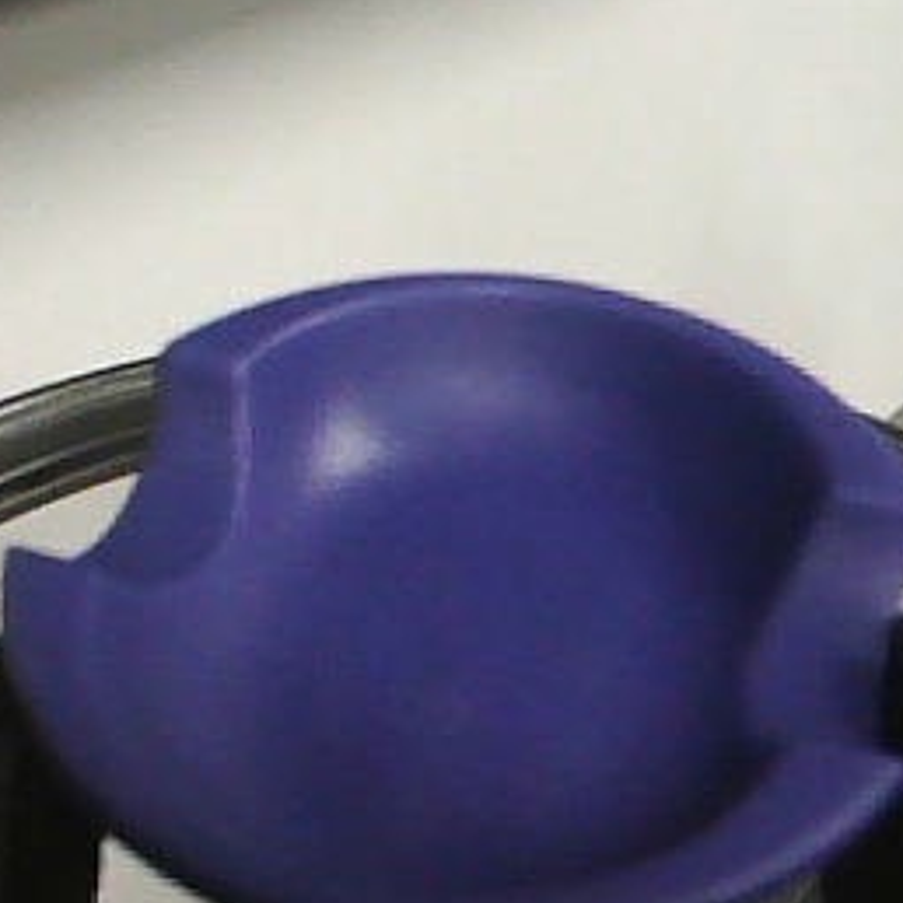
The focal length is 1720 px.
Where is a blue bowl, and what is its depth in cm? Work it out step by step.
Position in the image: (460, 656)
Endpoints: (4, 582), (879, 663)
Size in pixels = √((879 − 4)² + (663 − 582)²) = 879 px
True size ≈ 5.3 cm
Depth = focal length × true size ÷ size in pixels = 1720 × 5.3 ÷ 879 = 10.4 cm
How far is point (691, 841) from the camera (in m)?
0.091
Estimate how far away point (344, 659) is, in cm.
11.0
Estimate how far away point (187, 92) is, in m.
0.380
